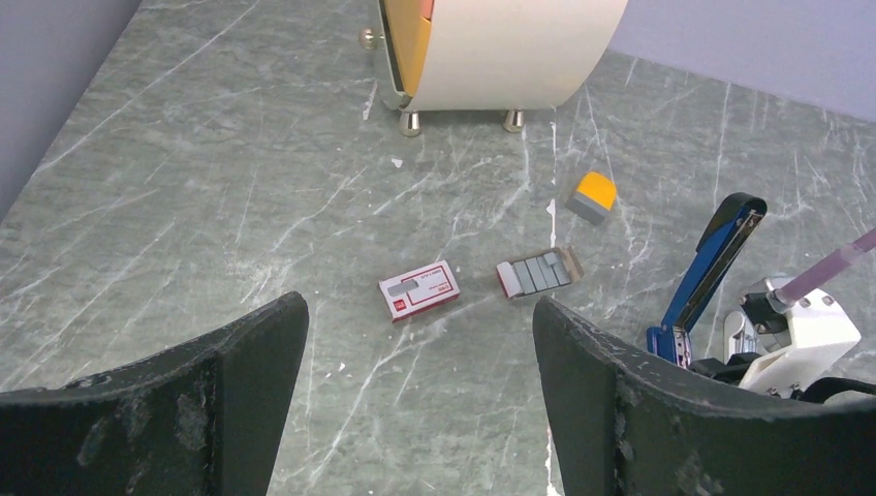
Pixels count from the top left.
- how far is the blue stapler off the gripper centerline, left or right?
- right 10.3 inches
- How far back from the lens is the blue stapler?
- 14.8 inches
